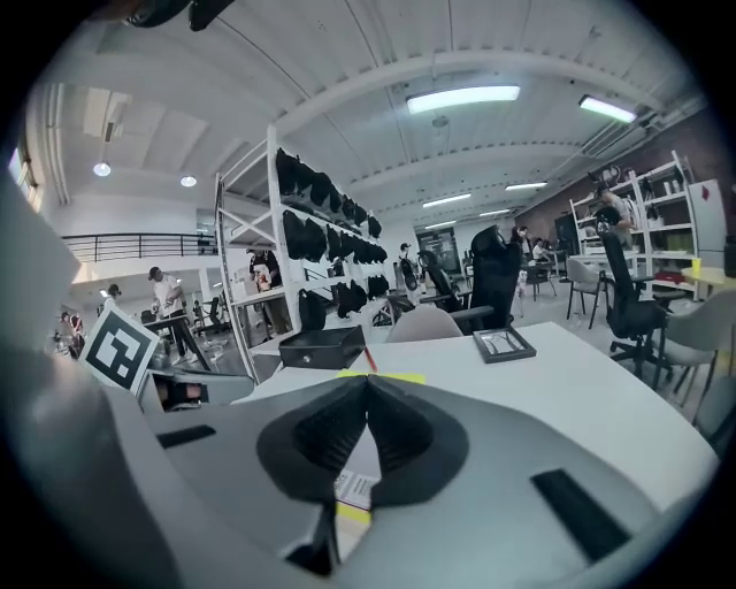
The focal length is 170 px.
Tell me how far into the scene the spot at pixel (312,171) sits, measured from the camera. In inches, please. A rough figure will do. 38 in
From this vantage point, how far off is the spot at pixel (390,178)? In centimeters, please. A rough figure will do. 284 cm
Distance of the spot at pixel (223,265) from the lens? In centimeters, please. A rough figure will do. 94 cm
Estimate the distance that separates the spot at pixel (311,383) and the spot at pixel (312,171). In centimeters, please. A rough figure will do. 116 cm
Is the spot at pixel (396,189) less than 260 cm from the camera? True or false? false
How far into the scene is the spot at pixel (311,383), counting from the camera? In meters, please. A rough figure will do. 0.38 m
